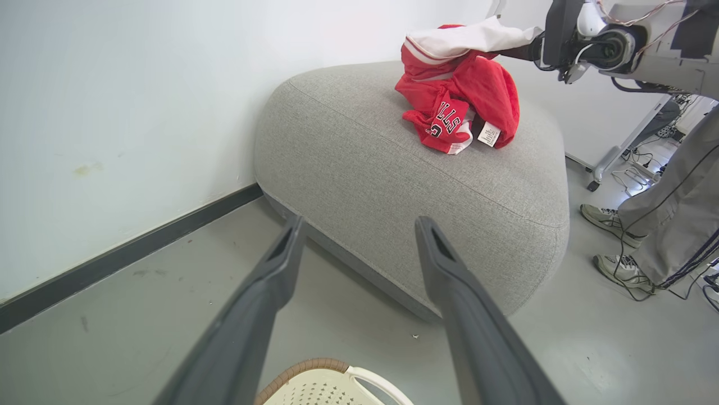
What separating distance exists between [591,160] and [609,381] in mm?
1425

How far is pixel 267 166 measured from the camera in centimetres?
51.4

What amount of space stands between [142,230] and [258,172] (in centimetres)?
22.5

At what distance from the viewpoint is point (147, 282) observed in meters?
0.457

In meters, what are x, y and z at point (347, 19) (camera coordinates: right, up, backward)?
(-0.027, 0.434, -0.586)

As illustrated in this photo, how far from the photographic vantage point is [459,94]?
0.385m

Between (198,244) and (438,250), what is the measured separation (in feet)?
1.867

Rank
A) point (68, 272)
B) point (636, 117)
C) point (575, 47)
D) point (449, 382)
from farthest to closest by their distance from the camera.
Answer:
point (636, 117) → point (449, 382) → point (68, 272) → point (575, 47)

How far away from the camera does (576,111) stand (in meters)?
1.464

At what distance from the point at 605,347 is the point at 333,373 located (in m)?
0.754

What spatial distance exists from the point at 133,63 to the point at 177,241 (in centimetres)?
32.8

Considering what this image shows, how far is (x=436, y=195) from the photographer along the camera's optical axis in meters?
0.386

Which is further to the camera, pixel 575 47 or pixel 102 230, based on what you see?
pixel 102 230

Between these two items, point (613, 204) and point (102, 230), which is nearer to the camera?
point (102, 230)

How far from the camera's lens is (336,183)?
0.446m

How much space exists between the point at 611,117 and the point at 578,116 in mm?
156

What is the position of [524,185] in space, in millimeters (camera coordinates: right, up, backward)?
(238, 44, -389)

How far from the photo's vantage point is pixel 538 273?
0.376m

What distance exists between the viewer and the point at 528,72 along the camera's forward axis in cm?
143.3

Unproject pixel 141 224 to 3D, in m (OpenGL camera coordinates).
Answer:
(-0.375, -0.014, -0.454)

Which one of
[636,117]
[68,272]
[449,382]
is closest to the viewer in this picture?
[68,272]

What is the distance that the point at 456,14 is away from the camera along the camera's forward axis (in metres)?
1.000
